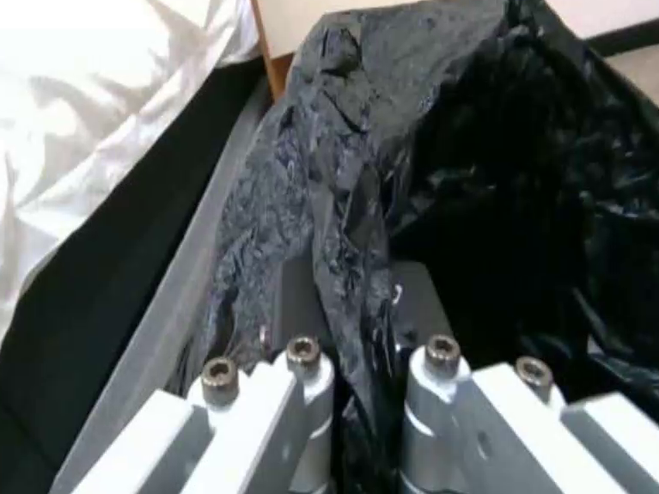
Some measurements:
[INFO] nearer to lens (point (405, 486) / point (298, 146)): Point (405, 486)
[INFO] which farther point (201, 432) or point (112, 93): Point (112, 93)
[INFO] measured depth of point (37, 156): 35.8 cm
